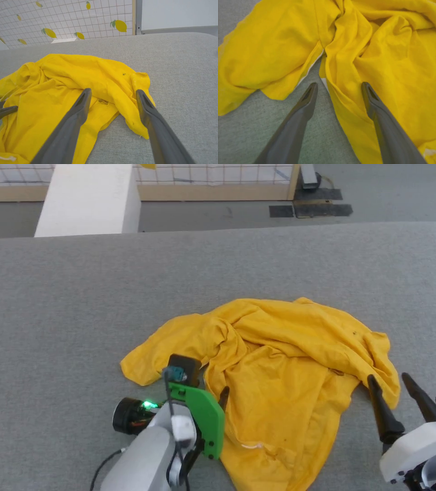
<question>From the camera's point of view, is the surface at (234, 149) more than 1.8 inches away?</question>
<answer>yes</answer>
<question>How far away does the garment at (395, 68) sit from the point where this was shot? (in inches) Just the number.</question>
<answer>5.0</answer>
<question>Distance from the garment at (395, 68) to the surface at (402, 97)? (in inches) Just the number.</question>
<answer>1.4</answer>
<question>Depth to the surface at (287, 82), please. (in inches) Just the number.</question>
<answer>4.3</answer>
